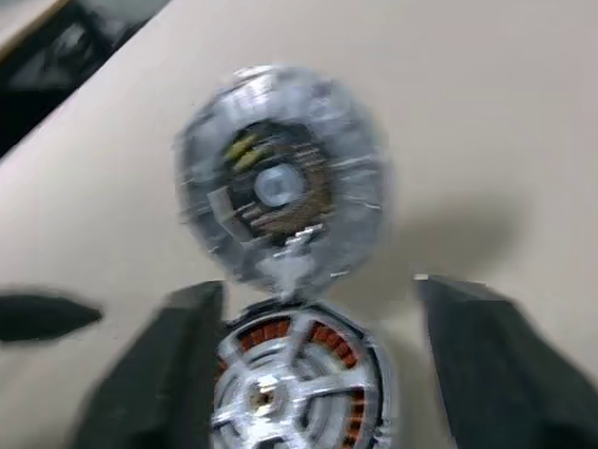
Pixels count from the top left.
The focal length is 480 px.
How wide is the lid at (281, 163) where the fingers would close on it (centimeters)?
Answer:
8.2 cm.
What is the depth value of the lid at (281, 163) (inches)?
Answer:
7.2 in.
